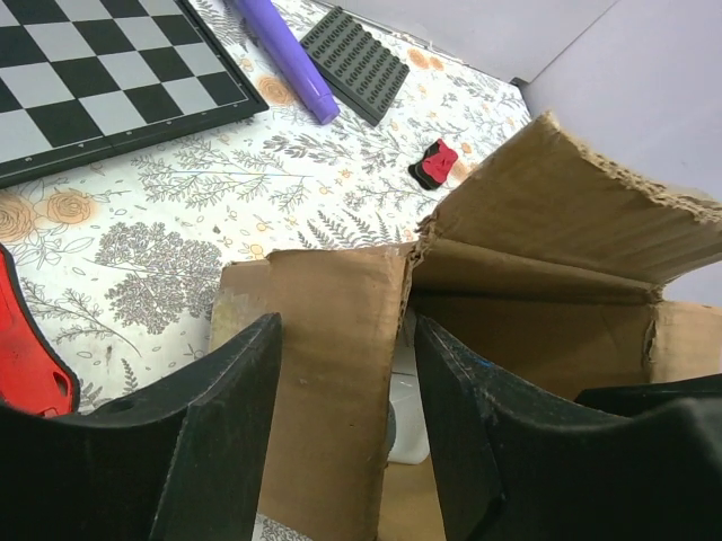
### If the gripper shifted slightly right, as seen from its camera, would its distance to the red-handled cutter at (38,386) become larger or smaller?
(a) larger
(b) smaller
(a)

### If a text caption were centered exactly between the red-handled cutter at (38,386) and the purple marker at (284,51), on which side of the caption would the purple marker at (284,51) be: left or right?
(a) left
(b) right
(b)

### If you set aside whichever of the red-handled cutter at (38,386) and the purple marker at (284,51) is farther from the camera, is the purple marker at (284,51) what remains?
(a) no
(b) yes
(a)

